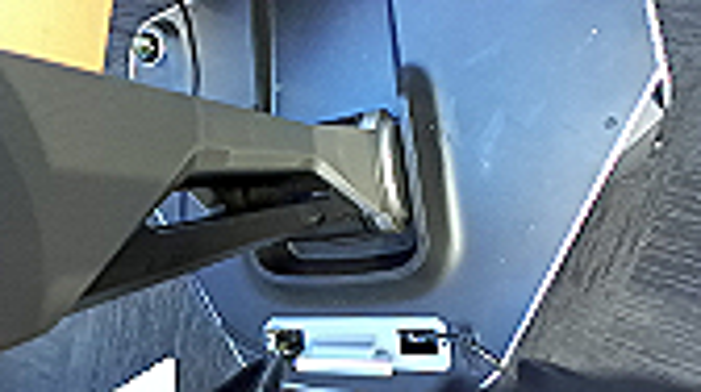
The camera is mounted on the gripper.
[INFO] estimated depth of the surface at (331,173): 27.1 cm.
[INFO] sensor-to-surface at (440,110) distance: 38.7 cm.
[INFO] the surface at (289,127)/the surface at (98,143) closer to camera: The surface at (98,143).
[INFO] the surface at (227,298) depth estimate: 48.6 cm.
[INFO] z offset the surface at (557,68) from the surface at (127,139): 22.6 cm.
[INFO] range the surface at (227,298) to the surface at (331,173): 30.0 cm.
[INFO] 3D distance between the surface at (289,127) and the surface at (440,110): 21.7 cm.
